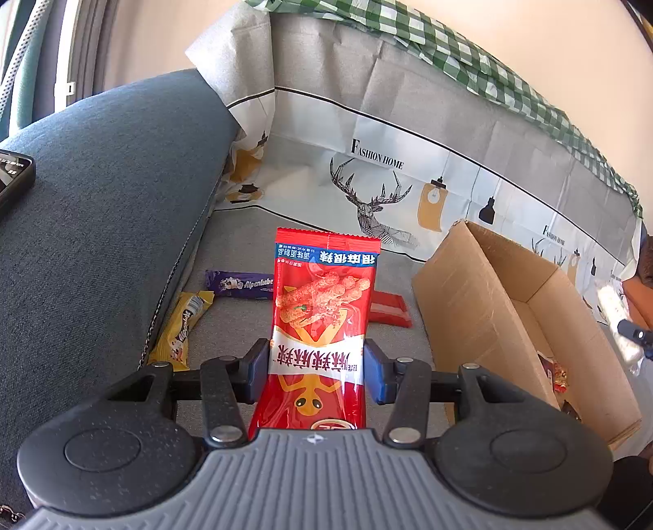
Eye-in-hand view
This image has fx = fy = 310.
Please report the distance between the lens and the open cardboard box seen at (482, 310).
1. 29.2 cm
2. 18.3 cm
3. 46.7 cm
1. 29.2 cm
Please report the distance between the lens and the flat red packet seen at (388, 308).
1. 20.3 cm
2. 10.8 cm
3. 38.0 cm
3. 38.0 cm
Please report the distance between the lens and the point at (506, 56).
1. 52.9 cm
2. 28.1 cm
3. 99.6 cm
1. 52.9 cm
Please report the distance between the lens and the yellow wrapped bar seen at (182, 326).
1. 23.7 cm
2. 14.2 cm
1. 23.7 cm
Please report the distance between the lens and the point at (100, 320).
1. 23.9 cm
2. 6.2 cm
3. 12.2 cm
3. 12.2 cm
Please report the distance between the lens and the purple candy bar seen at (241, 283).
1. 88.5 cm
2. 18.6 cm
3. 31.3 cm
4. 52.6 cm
3. 31.3 cm
